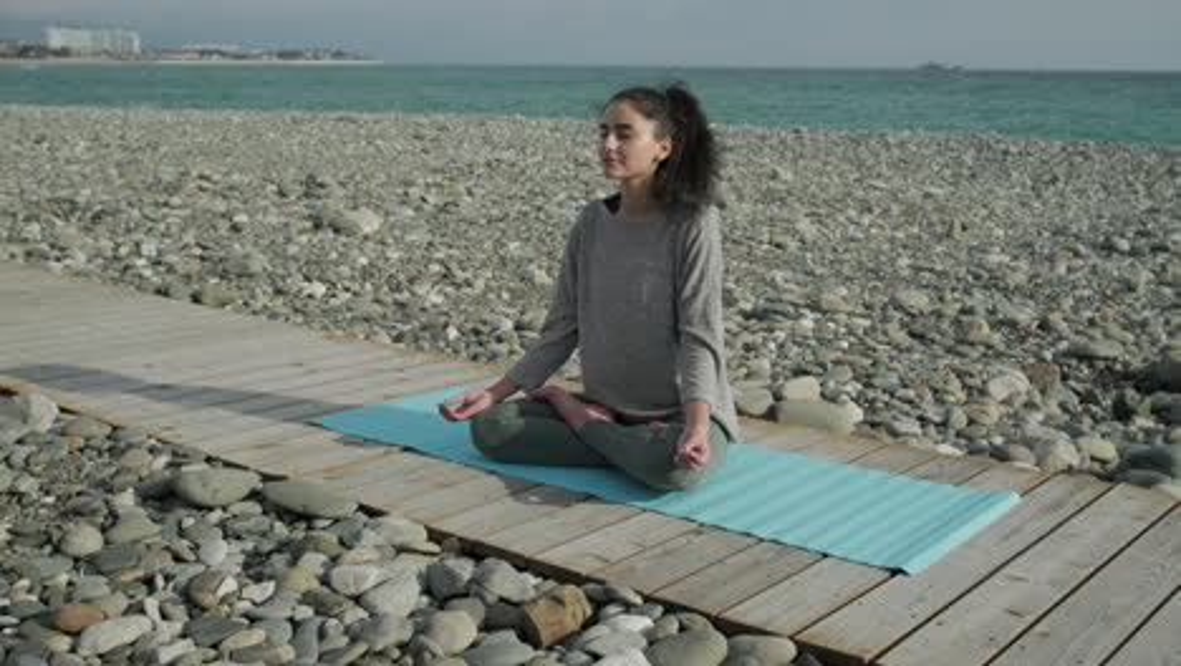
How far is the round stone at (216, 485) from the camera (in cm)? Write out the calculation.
Opposite edges: (170, 485), (261, 485)
Physical span ≈ 30.2 cm
Span in pixels = 261 - 170 = 91 px
Focal length ≈ 1160 px
Distance from the camera = focal length * physical span / span in pixels = 1160 * 30.2 / 91 = 385.0 cm
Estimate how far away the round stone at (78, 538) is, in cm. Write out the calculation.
Opposite edges: (59, 540), (104, 540)
Physical span ≈ 13.5 cm
Span in pixels = 104 - 59 = 45 px
Distance from the camera = focal length * physical span / span in pixels = 1160 * 13.5 / 45 = 348.0 cm
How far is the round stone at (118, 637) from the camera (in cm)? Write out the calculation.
Opposite edges: (76, 647), (150, 619)
Physical span ≈ 19.9 cm
Span in pixels = sqrt((150 - 76)^2 + (647 - 619)^2) = 79 px
Distance from the camera = focal length * physical span / span in pixels = 1160 * 19.9 / 79 = 292.2 cm
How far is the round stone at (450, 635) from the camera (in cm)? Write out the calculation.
Opposite edges: (423, 632), (478, 632)
Physical span ≈ 14.3 cm
Span in pixels = 478 - 423 = 55 px
Distance from the camera = focal length * physical span / span in pixels = 1160 * 14.3 / 55 = 301.6 cm
